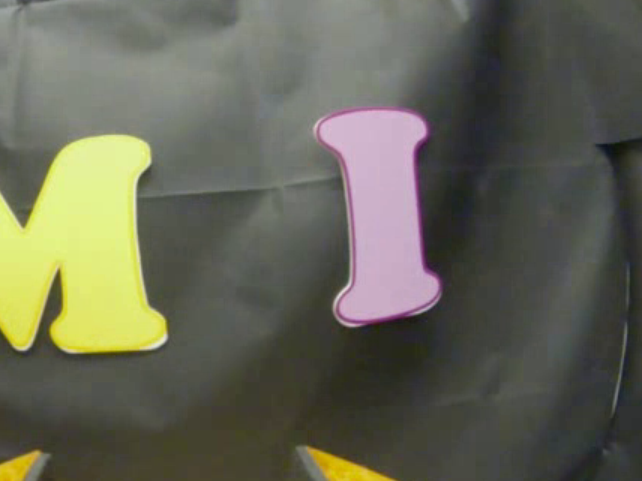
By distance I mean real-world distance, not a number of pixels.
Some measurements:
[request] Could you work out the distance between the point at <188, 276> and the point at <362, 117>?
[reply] 33 cm
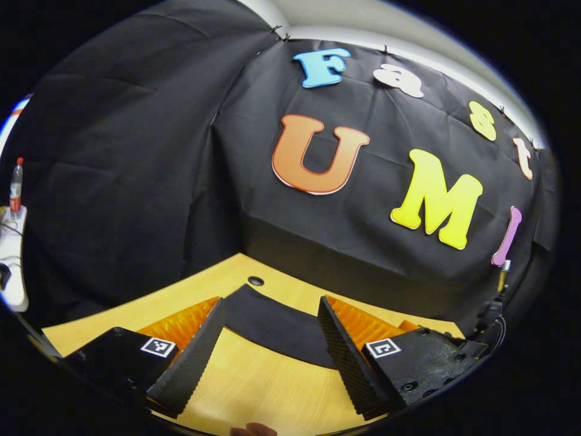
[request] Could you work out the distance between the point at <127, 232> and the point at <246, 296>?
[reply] 47 cm
